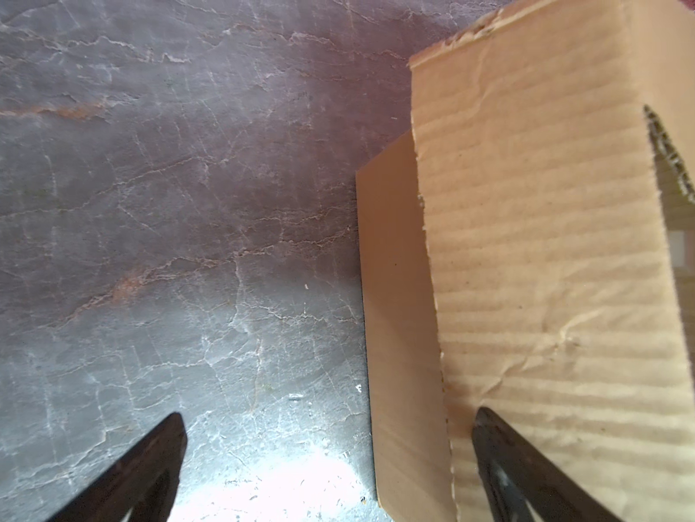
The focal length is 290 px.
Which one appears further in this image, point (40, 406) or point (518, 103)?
point (40, 406)

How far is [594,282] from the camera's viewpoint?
0.284ft

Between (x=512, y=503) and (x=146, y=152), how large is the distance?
0.753 feet

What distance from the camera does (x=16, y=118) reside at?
14.8 cm

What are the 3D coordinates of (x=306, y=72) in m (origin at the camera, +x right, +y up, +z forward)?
(-0.033, 0.138, 0.229)

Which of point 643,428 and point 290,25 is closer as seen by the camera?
point 643,428

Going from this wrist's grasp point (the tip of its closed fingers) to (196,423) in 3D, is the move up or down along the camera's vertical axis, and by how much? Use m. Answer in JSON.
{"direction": "down", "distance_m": 0.040}

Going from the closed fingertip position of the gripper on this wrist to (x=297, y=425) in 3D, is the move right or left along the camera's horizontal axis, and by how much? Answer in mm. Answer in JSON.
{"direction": "left", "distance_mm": 27}

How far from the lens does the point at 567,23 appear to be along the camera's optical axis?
0.085 m

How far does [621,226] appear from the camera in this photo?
0.271ft

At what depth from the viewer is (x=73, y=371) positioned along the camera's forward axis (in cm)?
14.8

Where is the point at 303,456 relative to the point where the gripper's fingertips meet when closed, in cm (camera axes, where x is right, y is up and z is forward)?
(-2.3, -7.1, 10.1)

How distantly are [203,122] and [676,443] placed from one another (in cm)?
24.8

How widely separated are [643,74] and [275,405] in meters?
0.213

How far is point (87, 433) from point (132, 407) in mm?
22

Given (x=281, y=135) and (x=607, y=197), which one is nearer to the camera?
(x=607, y=197)

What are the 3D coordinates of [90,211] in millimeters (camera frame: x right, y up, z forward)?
(-148, 26, 159)

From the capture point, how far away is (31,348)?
0.463ft

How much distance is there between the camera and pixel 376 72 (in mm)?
258

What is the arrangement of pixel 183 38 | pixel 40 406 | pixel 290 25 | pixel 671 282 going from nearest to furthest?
pixel 671 282 → pixel 40 406 → pixel 183 38 → pixel 290 25

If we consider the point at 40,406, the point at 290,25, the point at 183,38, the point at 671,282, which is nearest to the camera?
the point at 671,282

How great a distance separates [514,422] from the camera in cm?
9.8

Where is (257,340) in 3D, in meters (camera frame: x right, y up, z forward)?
(-0.060, -0.049, 0.190)

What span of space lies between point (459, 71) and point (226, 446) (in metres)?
0.212

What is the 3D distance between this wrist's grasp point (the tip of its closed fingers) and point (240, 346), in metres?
0.111

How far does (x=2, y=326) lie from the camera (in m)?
0.137

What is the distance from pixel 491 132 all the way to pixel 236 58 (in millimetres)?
193
